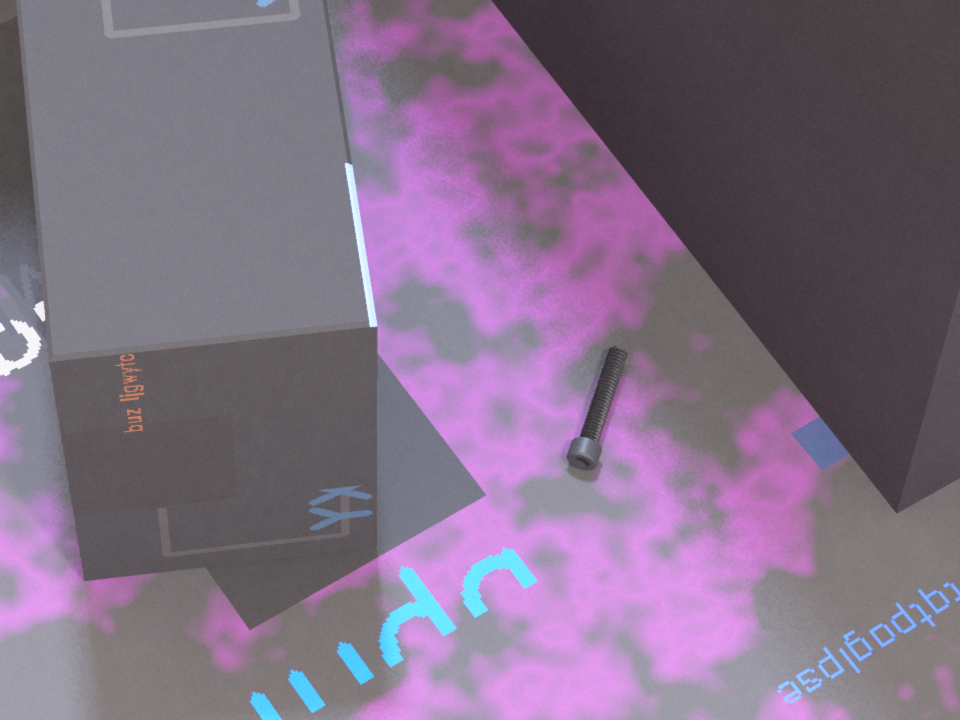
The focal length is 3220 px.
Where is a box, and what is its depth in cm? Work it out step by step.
Position in the image: (201, 280)
Edges: (43, 291), (366, 261)
Apparent size = √((366 − 43)² + (291 − 261)²) = 324 px
Physical size ≈ 5.5 cm
Distance from the camera = focal length × physical size / apparent size = 3220 × 5.5 / 324 = 54.7 cm
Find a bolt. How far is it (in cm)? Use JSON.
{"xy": [597, 412], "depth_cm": 62.7}
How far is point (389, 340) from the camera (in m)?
0.640
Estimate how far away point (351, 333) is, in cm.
54.9
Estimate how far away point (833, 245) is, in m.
0.592
